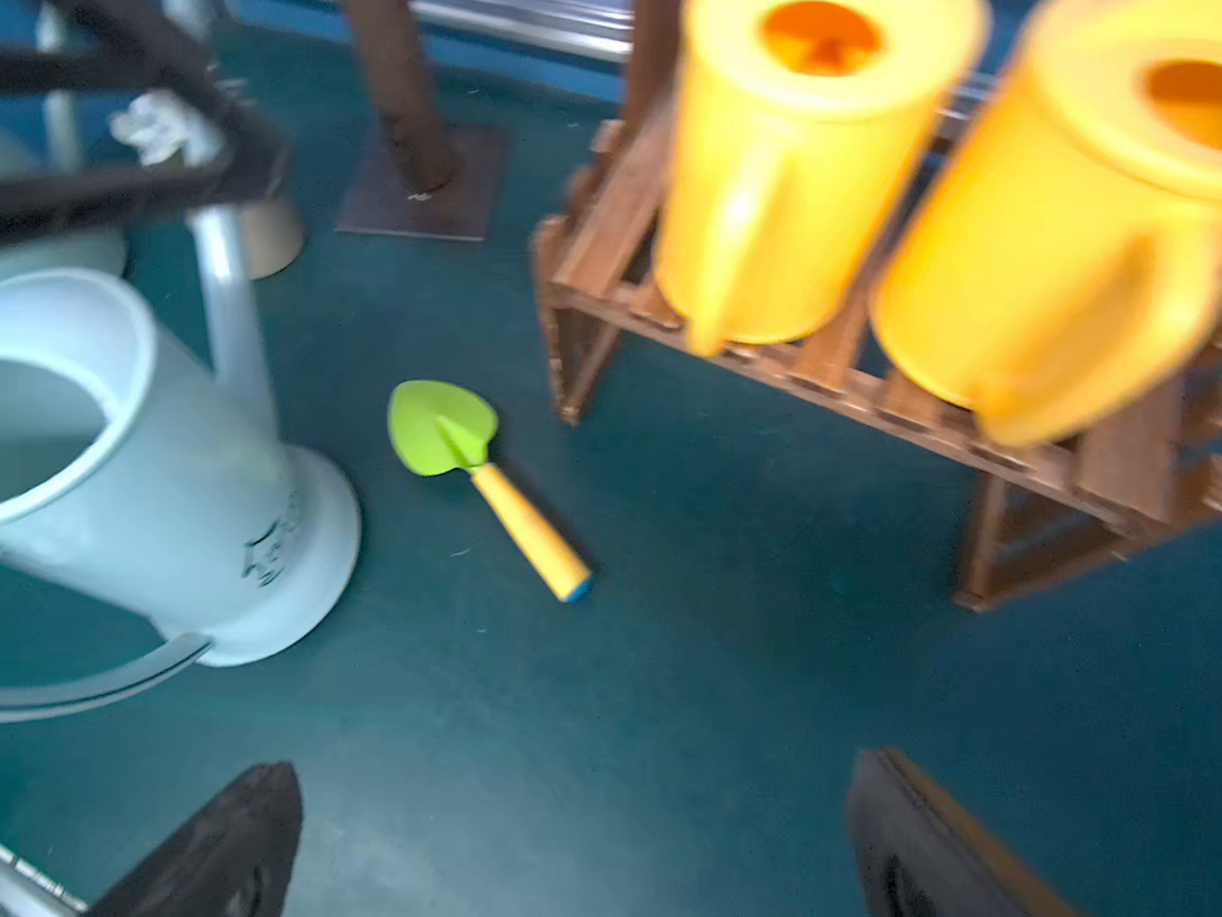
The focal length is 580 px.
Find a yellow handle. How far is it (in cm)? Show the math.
Location: (537, 535)
Opposite edges: (478, 467), (582, 594)
Span in the image = √((582 - 478)² + (594 - 467)²) = 164 px
Physical span ≈ 10.8 cm
Distance from the camera = focal length · physical span / span in the image = 580 · 10.8 / 164 = 38.2 cm
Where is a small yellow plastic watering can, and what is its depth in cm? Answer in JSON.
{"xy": [744, 261], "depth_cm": 21.6}
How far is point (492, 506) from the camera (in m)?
0.423
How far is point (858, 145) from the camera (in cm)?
19.2
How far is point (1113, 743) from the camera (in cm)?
33.7
